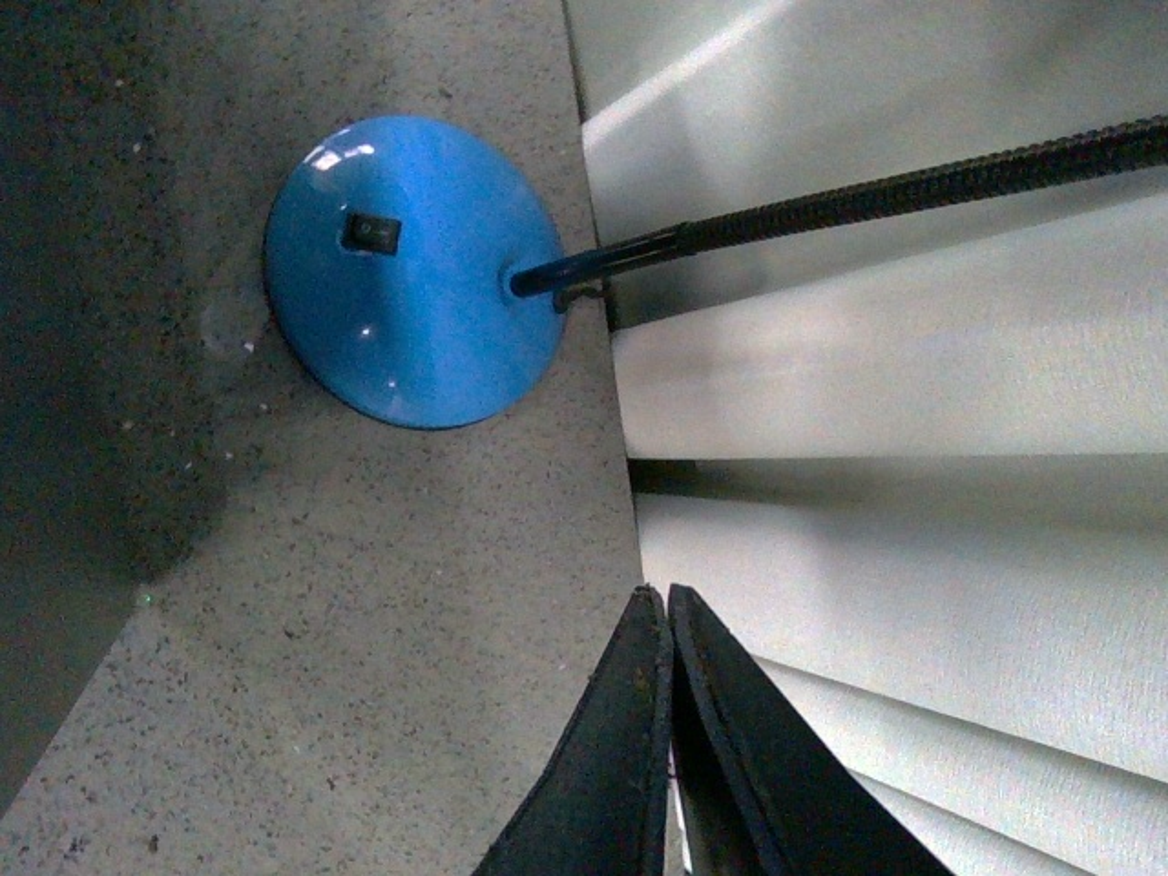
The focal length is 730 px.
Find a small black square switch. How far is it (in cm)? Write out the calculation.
Pixel: (375, 232)
Opposite edges: (343, 228), (399, 239)
Size in pixels = √((399 - 343)² + (239 - 228)²) = 57 px
Actual size ≈ 2.1 cm
Distance = focal length · actual size / size in pixels = 730 · 2.1 / 57 = 26.9 cm
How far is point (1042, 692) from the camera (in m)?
0.217
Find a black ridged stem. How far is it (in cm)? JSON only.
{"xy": [875, 192], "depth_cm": 18.5}
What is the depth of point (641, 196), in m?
0.371
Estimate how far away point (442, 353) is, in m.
0.317
